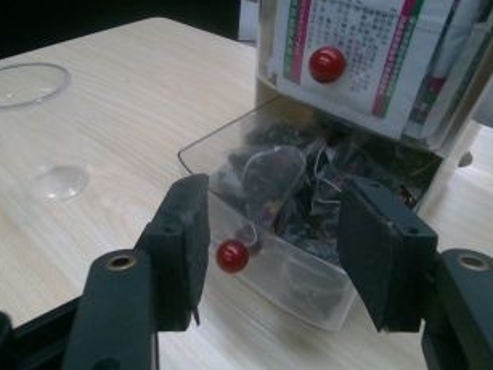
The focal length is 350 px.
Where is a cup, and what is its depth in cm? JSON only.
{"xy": [47, 163], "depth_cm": 26.0}
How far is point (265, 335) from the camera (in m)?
0.209
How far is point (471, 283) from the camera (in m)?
0.060
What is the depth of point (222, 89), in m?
0.442
